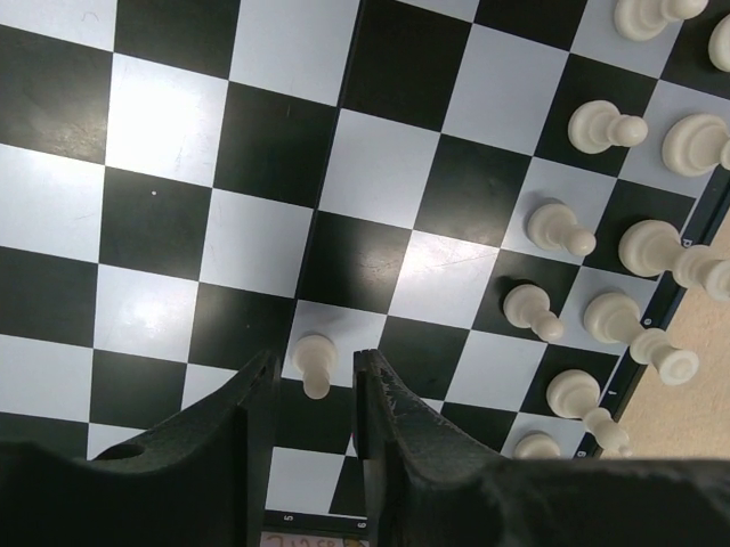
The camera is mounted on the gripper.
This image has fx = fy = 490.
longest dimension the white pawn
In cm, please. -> 2.2
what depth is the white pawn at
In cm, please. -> 16.8
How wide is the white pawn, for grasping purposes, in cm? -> 1.4
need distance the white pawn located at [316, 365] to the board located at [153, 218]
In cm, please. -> 7.1
